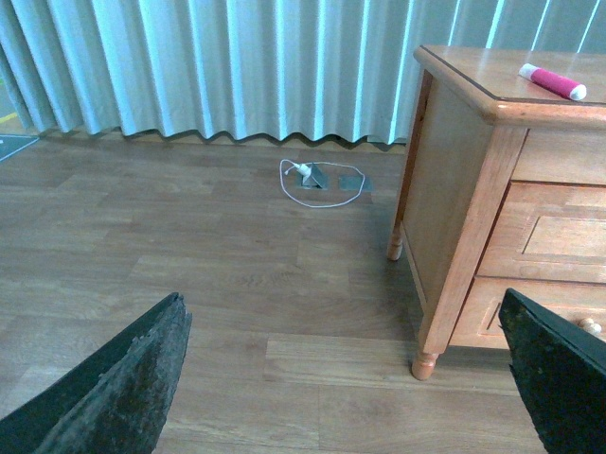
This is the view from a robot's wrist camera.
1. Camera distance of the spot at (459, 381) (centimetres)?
70.4 cm
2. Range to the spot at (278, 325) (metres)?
0.818 m
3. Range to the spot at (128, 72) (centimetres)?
158.4 cm
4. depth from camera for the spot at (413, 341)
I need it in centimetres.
78.5 cm
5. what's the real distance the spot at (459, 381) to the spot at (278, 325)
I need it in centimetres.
37.3 cm
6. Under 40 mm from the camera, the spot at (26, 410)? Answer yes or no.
No
